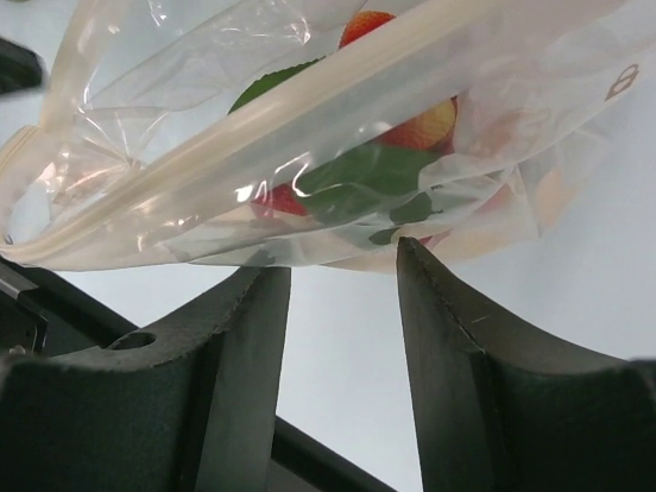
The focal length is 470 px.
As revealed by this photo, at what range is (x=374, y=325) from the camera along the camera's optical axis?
0.309 m

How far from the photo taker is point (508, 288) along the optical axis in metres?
0.277

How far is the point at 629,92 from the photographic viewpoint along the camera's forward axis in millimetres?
240

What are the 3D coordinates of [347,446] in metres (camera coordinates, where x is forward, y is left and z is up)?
(0.325, -0.014, -0.140)

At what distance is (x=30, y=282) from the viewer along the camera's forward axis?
42.3 cm

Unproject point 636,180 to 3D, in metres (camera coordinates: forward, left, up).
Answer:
(0.246, -0.174, 0.037)

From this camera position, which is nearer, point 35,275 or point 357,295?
point 357,295

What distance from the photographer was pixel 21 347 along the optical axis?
1.380ft

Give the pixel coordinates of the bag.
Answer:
(313,92)

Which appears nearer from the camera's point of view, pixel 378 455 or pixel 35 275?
pixel 378 455

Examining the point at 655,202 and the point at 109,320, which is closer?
the point at 655,202

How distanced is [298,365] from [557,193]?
0.677ft

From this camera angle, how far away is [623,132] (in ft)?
0.803

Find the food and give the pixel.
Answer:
(427, 126)

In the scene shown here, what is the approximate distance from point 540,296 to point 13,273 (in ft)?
1.484

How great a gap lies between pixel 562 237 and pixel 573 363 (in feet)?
0.712

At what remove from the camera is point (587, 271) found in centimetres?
26.0

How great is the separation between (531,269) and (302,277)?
15.1 cm

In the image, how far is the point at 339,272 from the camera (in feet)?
1.031
